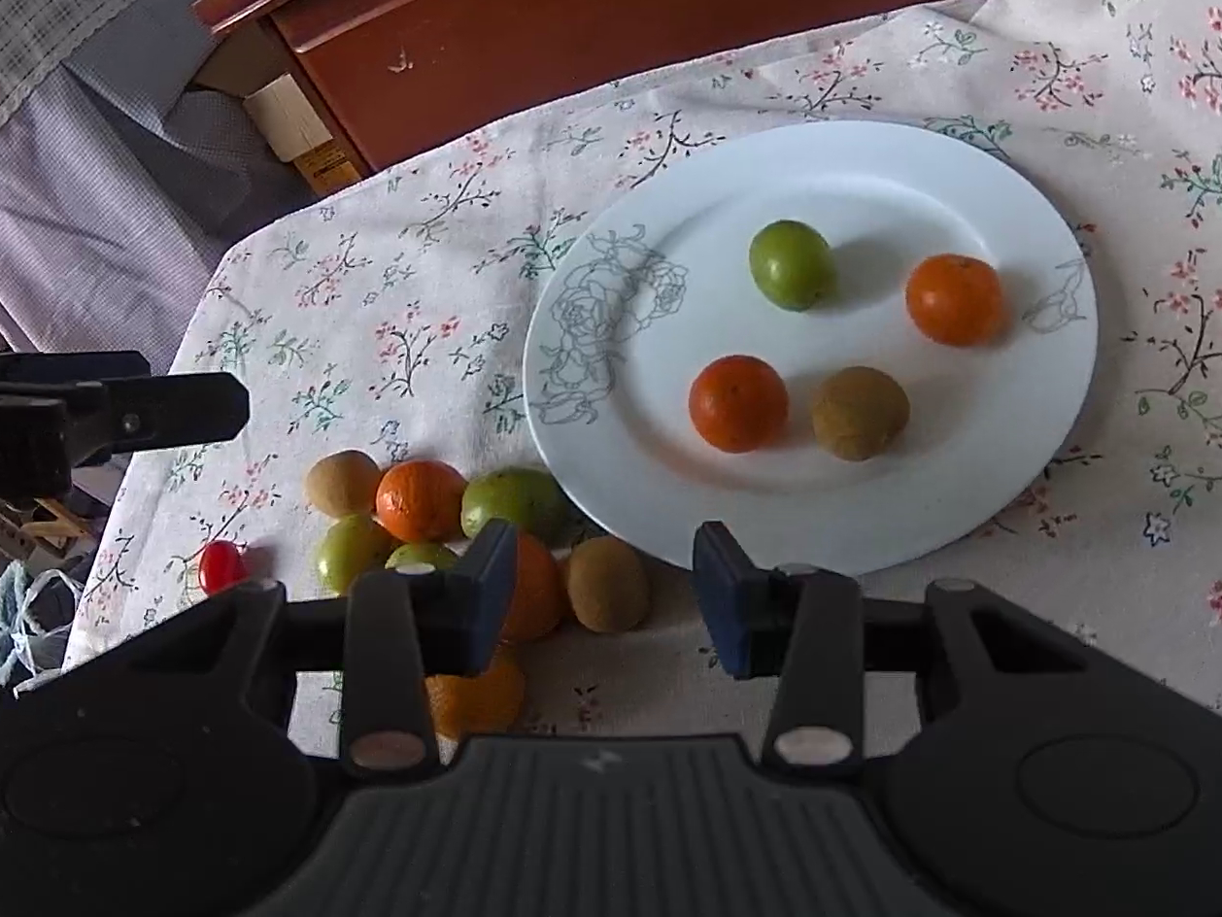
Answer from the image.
**Vertically in the frame, which direction is the cloth at [1205, 527] from the green fruit at [790, 264]: down or up?**
Down.

**Is the orange at [735, 395] positioned on the right or on the left of the cloth at [1205, 527], as seen in the image?**
Left.

**Which way must the plate at [655, 295] move to reach the cloth at [1205, 527], left or right?**
Right.

**From the camera's view, to reach the cloth at [1205, 527], which way must the green fruit at [790, 264] travel horizontally?**
Right.

